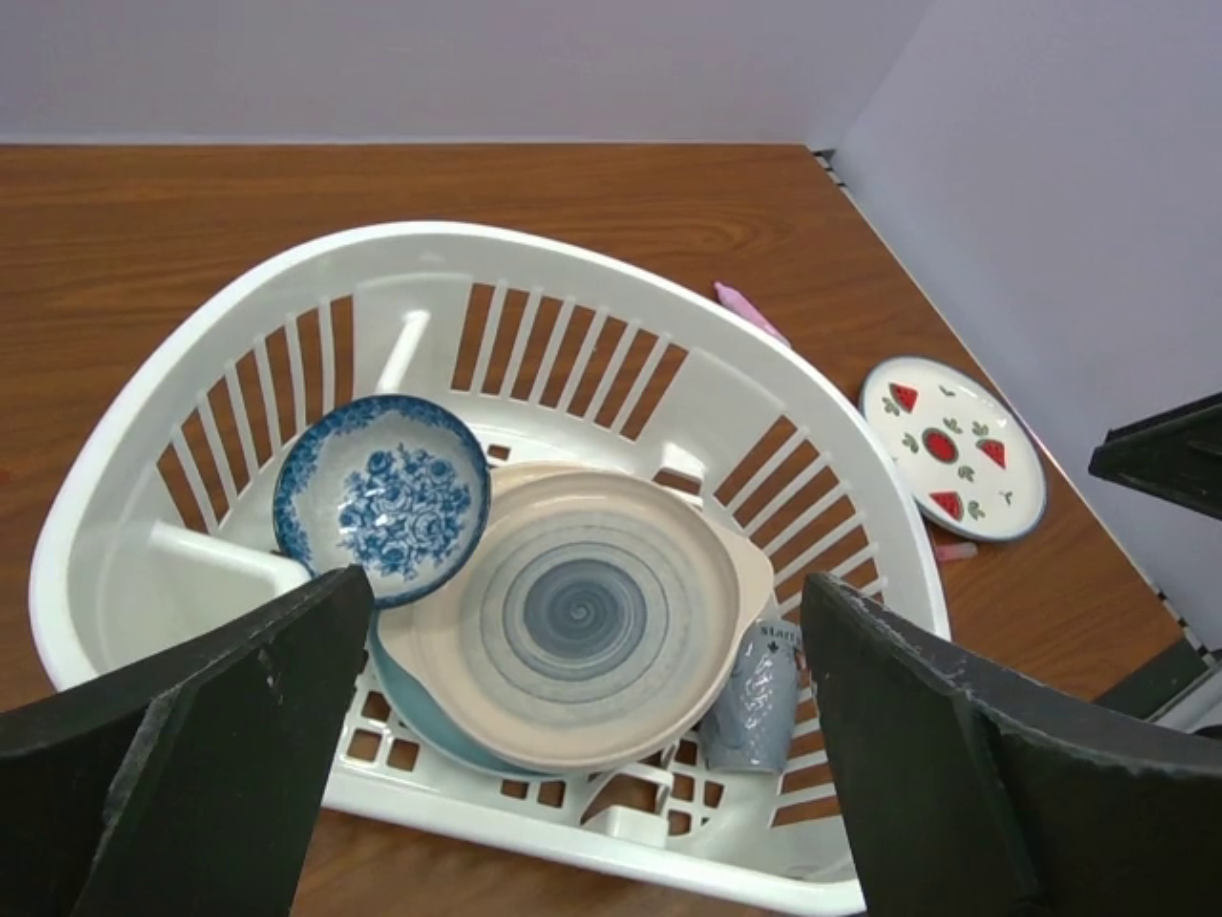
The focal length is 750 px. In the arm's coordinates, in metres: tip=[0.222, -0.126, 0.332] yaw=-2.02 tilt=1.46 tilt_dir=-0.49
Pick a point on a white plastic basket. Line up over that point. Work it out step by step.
White plastic basket: pixel (172, 495)
Going straight down, the gripper lands at: (414, 836)
Gap right in the image ≈ -0.148 m
Gap up in the image ≈ 0.136 m
Image right, in the arm's axes = (cos(yaw), sin(yaw)) = (cos(-2.02), sin(-2.02)) = (-0.434, -0.901)
Image up, in the arm's axes = (-sin(yaw), cos(yaw)) = (0.901, -0.434)
Move = gap right × image right + gap up × image up = -0.148 × (-0.434, -0.901) + 0.136 × (0.901, -0.434) = (0.187, 0.074) m
New position = tip + move = (0.222, -0.126) + (0.187, 0.074) = (0.409, -0.052) m
Distance to move = √(0.187² + 0.074²) = 0.201 m
Lined up before moving (within 0.02 m)? 0.201 ≥ 0.02, so no
